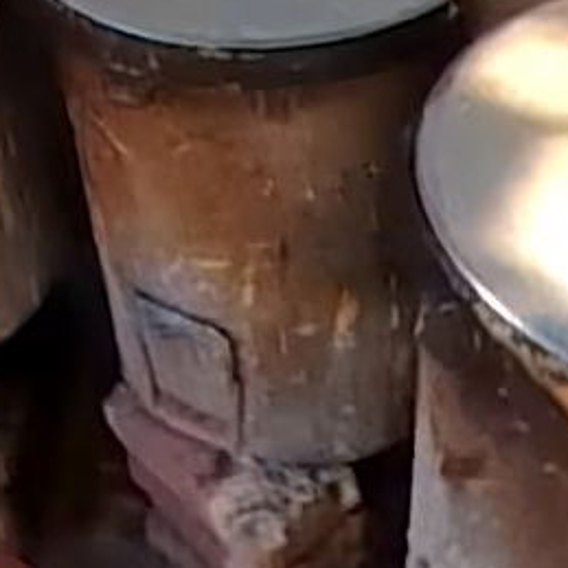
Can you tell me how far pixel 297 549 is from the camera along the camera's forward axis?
46.68 inches

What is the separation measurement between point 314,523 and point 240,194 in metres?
0.366

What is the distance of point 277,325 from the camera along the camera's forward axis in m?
1.044

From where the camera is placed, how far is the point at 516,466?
2.456ft

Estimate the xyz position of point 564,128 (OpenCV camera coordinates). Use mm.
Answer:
(166, -92, 760)

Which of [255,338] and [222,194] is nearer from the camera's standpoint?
[222,194]

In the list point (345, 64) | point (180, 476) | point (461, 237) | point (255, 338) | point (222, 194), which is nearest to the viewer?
point (461, 237)

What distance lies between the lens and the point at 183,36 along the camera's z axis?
84.5 centimetres

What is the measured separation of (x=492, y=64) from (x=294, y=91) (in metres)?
0.142

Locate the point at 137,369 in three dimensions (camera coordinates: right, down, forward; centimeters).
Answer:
(-13.8, 8.0, 121.6)

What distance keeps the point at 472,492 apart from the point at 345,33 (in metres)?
0.306

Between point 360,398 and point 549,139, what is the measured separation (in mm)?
442

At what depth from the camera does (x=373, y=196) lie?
964mm

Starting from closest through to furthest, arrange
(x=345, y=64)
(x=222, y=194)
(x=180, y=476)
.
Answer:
(x=345, y=64) → (x=222, y=194) → (x=180, y=476)

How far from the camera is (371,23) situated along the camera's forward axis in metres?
0.862

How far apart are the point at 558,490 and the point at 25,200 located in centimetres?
71.8

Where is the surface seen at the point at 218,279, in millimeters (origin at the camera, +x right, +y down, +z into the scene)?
(-53, -4, 1033)

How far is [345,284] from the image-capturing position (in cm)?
101.8

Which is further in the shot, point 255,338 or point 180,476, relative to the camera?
point 180,476

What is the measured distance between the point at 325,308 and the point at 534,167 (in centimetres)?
32.5

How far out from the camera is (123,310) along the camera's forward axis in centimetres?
115.1

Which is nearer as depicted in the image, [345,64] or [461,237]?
[461,237]

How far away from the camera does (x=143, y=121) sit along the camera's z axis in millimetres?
939
